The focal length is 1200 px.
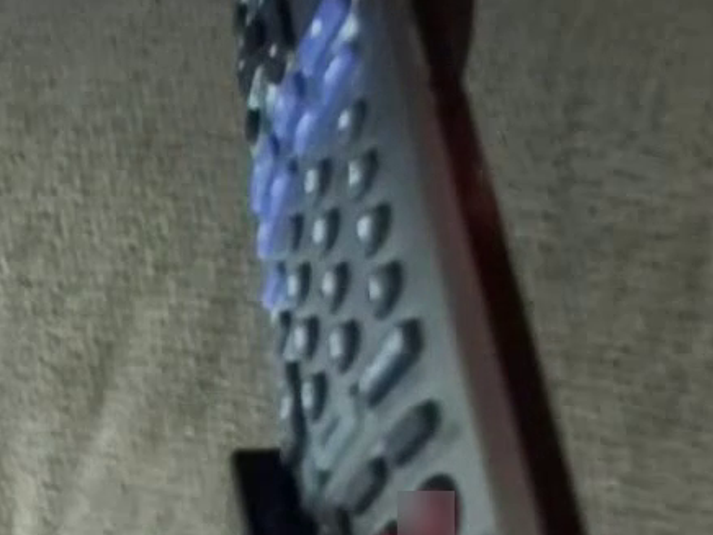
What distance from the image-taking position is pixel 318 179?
157 mm

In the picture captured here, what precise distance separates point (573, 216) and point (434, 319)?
18.9 centimetres

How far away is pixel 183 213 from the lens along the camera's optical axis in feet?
1.02

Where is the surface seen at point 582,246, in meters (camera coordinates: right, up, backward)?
(0.053, 0.004, -0.307)

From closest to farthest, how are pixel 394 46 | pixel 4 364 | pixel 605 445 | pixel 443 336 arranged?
pixel 443 336 → pixel 394 46 → pixel 605 445 → pixel 4 364

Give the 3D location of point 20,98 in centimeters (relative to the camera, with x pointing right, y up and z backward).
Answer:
(-9.4, 4.8, -33.2)

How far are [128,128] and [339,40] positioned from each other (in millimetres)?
177

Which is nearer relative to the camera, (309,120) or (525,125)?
(309,120)

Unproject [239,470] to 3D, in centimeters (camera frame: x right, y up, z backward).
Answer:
(-1.6, -2.8, -16.2)

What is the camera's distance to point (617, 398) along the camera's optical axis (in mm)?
291

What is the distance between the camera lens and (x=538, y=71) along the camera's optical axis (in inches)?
12.92

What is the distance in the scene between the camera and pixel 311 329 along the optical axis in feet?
0.50

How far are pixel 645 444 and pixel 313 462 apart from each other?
0.519 feet

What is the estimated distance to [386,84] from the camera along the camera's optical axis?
144 mm

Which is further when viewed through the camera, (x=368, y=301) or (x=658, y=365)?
(x=658, y=365)

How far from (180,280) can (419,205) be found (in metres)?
0.18

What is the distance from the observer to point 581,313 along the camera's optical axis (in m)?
0.30

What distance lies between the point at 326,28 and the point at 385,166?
2.8 centimetres

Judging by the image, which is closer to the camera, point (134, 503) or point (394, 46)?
point (394, 46)

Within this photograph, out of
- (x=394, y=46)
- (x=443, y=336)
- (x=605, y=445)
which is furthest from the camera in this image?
(x=605, y=445)

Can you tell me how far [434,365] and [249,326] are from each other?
178mm

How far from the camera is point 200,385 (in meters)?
0.30

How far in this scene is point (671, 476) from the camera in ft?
0.94
